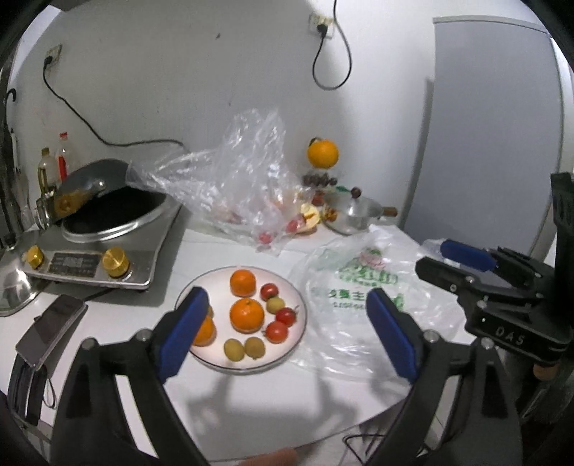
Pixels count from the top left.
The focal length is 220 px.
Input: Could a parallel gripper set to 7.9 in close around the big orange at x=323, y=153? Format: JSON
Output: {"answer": true}
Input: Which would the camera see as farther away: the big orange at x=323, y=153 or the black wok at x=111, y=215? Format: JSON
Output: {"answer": "big orange"}
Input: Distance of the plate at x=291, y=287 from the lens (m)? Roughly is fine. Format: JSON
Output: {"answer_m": 0.32}
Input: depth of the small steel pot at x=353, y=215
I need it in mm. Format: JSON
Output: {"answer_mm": 502}
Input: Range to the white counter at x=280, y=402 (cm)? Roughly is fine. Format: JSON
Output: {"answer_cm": 19}
